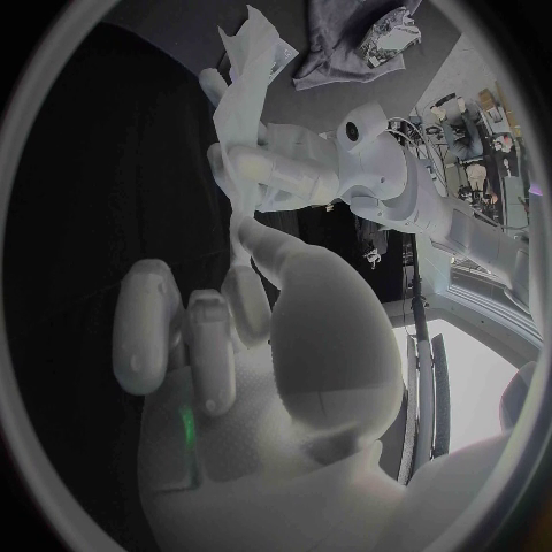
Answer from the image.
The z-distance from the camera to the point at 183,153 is 19.7 in.
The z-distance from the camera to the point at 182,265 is 20.5 in.
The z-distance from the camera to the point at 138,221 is 14.5 in.
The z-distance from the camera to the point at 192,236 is 22.6 in.
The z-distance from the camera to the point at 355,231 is 90.3 in.
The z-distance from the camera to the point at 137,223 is 14.4 in.
